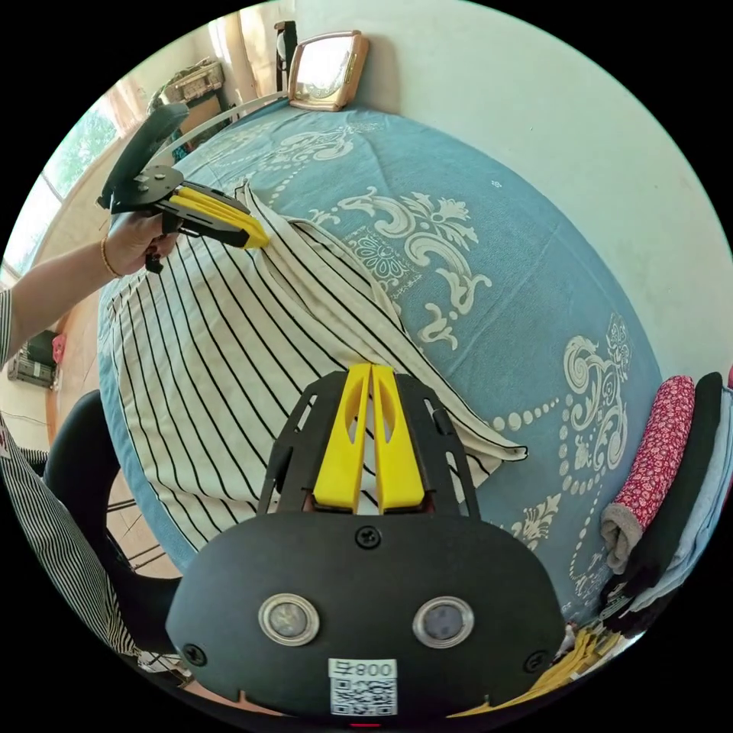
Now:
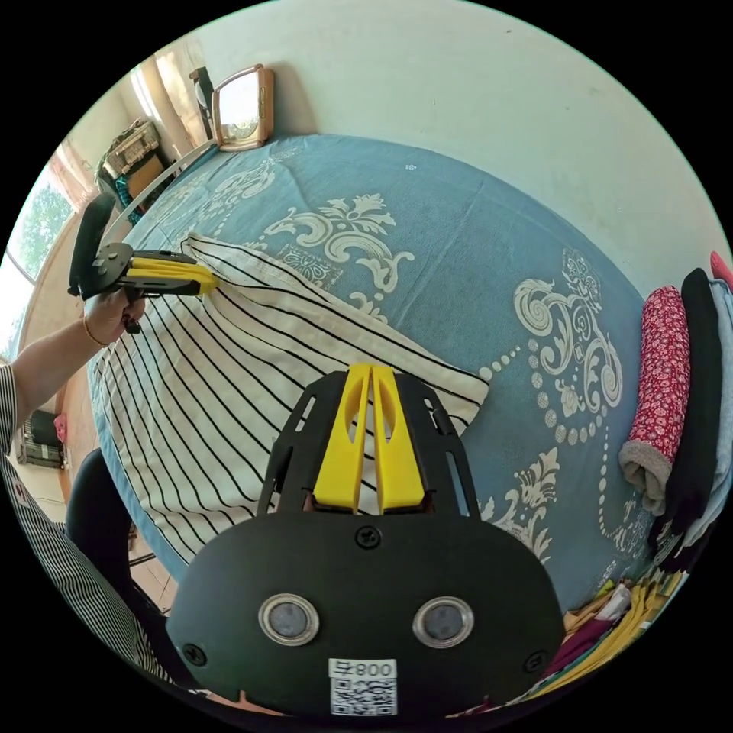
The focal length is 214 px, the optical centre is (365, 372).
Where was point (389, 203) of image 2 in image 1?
[473, 216]
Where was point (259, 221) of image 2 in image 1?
[333, 190]
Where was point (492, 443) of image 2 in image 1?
[516, 479]
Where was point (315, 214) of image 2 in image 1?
[398, 202]
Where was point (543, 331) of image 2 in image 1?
[579, 389]
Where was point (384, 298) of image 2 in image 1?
[458, 319]
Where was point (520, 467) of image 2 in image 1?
[530, 504]
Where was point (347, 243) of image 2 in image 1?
[428, 246]
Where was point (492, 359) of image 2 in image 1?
[535, 405]
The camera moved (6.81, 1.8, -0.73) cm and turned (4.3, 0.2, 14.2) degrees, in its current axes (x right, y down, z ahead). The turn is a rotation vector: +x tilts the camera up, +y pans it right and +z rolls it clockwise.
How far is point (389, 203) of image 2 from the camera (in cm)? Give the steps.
Same point in image 1: (473, 216)
Lens distortion: too large to triangulate
Depth by eye ≈ 28.9 cm
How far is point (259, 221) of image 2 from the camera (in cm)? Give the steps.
Same point in image 1: (333, 190)
Lens distortion: too large to triangulate
Depth by eye ≈ 30.5 cm
